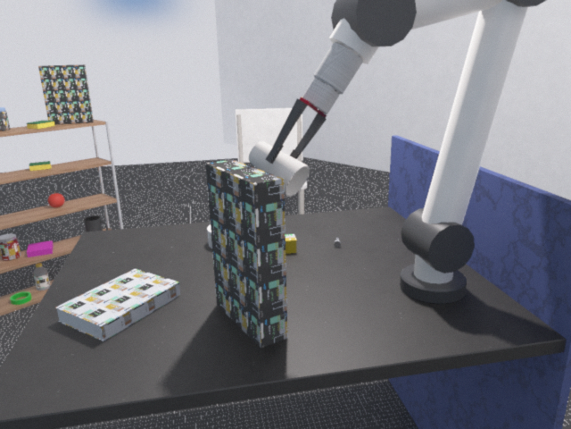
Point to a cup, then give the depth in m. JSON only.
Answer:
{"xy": [280, 167], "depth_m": 0.832}

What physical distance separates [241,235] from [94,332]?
35.0 cm

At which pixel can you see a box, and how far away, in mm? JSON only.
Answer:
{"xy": [249, 248], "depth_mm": 810}

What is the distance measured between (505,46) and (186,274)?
84.4 centimetres

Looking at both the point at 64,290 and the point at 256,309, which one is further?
the point at 64,290

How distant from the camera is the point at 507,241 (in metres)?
1.00

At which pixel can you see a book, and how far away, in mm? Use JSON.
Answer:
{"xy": [118, 304], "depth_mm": 949}

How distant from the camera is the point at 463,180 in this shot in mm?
932

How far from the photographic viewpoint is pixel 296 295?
1034mm

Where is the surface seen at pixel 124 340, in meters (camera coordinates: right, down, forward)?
(-0.305, 0.237, 0.884)

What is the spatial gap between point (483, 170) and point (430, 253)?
0.27 metres

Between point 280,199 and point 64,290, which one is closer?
point 280,199

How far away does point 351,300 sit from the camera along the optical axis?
1.01m

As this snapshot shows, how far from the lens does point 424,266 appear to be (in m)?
1.00

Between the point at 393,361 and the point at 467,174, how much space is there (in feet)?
1.30

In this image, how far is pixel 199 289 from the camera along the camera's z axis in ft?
3.52

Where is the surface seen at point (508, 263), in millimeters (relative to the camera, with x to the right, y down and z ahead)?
(478, 104, 1004)

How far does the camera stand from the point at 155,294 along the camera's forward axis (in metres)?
0.98

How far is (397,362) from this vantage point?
802 mm
